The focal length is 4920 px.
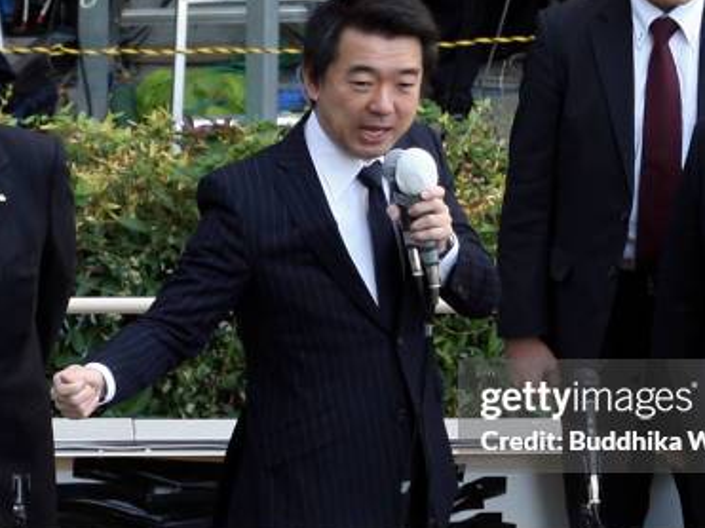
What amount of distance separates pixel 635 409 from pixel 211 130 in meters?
3.69

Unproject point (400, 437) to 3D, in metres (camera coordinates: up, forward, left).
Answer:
(-0.33, 9.31, -0.09)

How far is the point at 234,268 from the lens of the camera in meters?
9.19

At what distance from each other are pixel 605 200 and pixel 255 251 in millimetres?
1759

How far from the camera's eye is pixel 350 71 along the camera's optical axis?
357 inches

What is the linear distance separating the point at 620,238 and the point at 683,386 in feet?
1.24

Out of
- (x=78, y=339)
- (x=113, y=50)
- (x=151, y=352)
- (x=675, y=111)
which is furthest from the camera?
(x=113, y=50)

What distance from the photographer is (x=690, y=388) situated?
10.6 meters

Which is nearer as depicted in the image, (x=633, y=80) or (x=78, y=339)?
(x=633, y=80)

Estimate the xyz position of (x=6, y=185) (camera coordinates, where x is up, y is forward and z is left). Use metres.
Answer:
(0.16, 9.94, 0.70)

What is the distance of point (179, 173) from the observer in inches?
536

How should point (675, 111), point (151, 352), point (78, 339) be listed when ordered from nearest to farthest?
1. point (151, 352)
2. point (675, 111)
3. point (78, 339)

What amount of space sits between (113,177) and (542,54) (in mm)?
2959

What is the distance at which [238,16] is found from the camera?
743 inches

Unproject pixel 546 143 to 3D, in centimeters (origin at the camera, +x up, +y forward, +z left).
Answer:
(27, 1091, -43)

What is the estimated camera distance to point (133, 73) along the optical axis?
62.9ft

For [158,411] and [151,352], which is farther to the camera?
[158,411]

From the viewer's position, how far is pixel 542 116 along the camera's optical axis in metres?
10.9

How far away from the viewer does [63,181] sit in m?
10.2

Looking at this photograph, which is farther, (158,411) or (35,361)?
(158,411)

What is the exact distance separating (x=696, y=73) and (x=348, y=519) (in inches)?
76.8

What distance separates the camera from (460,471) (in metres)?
12.3

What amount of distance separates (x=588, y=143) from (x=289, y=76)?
8.78 m
